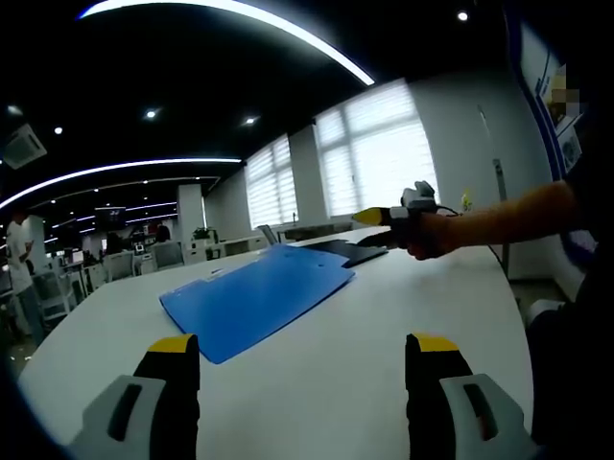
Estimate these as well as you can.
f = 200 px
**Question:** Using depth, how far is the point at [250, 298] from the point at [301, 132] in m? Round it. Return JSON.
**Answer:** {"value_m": 3.5}

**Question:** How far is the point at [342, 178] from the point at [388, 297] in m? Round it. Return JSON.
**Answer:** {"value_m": 2.8}

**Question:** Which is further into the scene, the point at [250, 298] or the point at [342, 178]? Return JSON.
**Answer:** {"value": "point at [342, 178]"}

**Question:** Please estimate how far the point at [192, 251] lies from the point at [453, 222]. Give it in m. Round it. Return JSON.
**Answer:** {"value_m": 3.3}

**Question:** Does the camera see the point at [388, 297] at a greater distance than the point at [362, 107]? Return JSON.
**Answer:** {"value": false}

